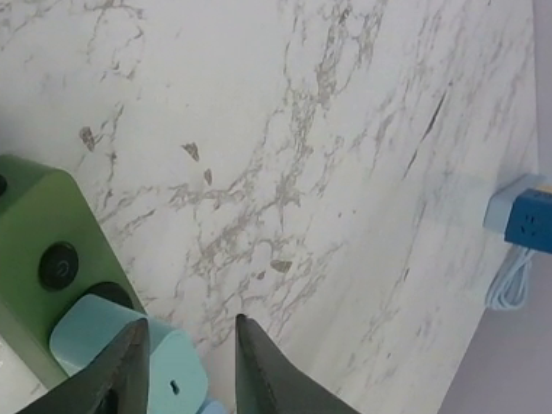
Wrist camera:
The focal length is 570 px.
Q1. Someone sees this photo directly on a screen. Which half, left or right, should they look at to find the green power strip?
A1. left

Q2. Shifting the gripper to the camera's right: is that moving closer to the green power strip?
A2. no

